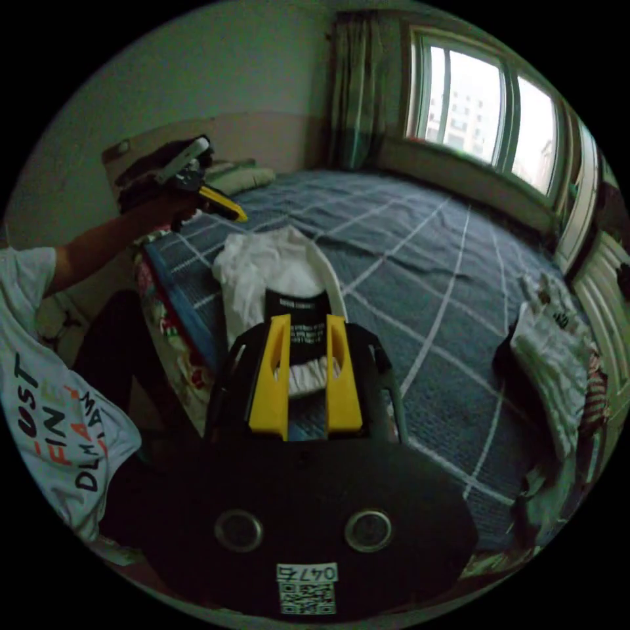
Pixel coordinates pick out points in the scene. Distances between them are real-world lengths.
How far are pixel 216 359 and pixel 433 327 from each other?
0.473m

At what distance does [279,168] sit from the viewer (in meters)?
1.543

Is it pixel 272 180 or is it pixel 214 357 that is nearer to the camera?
pixel 214 357

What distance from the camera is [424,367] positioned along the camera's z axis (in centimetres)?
32.3

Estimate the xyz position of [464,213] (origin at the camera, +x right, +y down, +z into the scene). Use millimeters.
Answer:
(1188, -845, 1041)

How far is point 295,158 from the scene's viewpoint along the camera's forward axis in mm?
1566

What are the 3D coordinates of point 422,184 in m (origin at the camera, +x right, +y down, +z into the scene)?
(1.174, -1.489, 1.506)

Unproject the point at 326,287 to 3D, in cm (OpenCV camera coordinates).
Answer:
(2.3, -7.4, 41.9)

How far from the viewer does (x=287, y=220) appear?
683 millimetres

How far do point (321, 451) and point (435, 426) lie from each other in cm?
32.3

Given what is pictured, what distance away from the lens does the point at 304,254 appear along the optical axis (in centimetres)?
49.5

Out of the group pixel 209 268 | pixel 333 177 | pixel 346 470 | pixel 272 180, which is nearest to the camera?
pixel 346 470

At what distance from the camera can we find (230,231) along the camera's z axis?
621 millimetres

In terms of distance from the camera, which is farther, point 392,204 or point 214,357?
point 392,204

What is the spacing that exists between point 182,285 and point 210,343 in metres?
0.239

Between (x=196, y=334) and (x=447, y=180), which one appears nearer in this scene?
(x=196, y=334)

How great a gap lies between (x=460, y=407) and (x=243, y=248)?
65.6cm

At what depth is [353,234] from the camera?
2.074 ft

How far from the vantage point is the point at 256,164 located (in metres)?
1.034

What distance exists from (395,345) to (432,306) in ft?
0.592

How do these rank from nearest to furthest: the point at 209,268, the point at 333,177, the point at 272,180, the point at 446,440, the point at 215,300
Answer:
the point at 446,440 → the point at 215,300 → the point at 209,268 → the point at 272,180 → the point at 333,177

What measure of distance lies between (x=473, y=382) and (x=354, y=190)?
1.262 meters

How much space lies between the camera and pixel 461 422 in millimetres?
248
